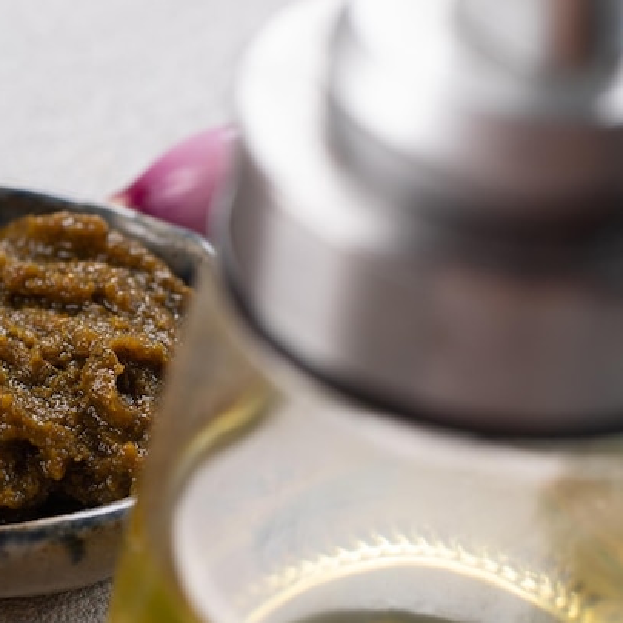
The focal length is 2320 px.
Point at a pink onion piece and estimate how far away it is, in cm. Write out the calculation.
Pixel: (183, 179)
Endpoints: (143, 213), (234, 137)
Size in the image = √((234 - 143)² + (213 - 137)²) = 119 px
True size ≈ 2.2 cm
Distance from the camera = focal length · true size / size in the image = 2320 · 2.2 / 119 = 42.9 cm
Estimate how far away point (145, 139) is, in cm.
49.6
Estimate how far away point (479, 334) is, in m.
0.26
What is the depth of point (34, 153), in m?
0.49
